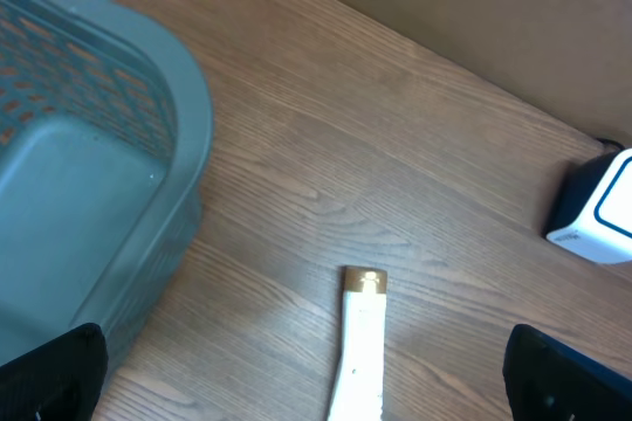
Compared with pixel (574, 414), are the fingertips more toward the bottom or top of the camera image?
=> Top.
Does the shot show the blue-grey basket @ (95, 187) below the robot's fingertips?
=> No.
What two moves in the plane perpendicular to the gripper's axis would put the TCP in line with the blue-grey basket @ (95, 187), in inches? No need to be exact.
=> 9 inches to the left; 4 inches down.
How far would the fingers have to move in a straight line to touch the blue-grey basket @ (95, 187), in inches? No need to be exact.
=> 17 inches.
